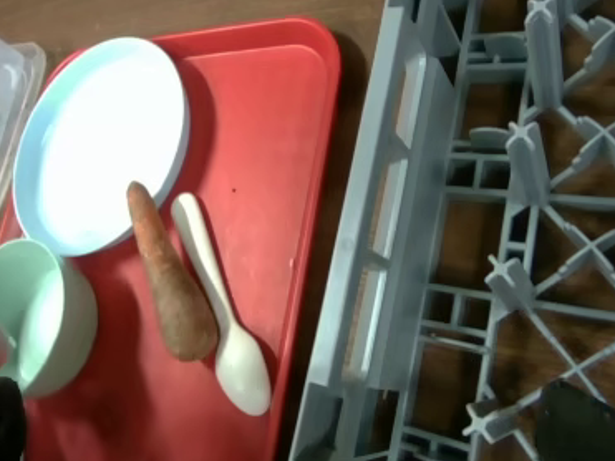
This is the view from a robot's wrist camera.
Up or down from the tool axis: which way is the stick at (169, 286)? down
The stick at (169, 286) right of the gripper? No.
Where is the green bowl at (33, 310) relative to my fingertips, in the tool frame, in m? left 0.19, down 0.17 and forward 0.27
